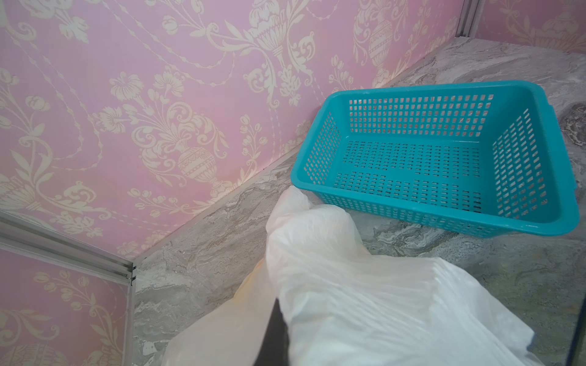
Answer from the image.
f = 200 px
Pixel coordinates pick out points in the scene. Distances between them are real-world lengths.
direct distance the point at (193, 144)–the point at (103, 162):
16.9 centimetres
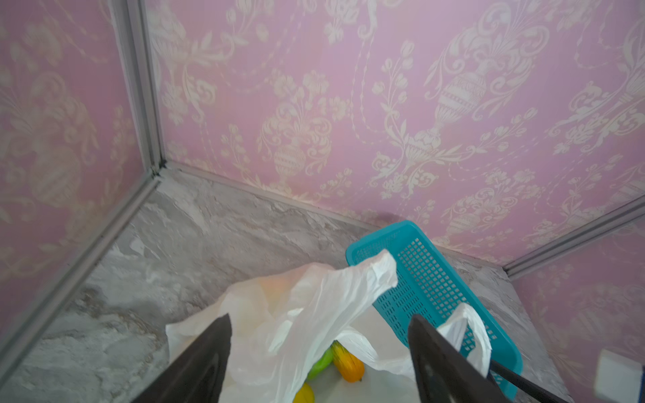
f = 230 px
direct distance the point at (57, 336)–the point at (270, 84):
50.8 centimetres
